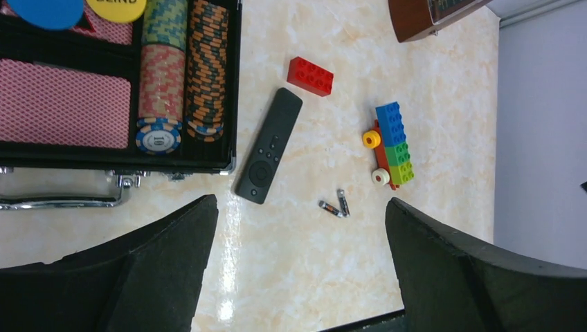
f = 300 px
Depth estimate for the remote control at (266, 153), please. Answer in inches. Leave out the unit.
14.6
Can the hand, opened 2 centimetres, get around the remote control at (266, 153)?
Nope
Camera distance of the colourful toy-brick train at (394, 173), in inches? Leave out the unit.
18.7
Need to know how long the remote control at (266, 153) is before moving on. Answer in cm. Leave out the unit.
14.9
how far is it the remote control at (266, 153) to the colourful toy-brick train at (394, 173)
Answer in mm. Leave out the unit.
220
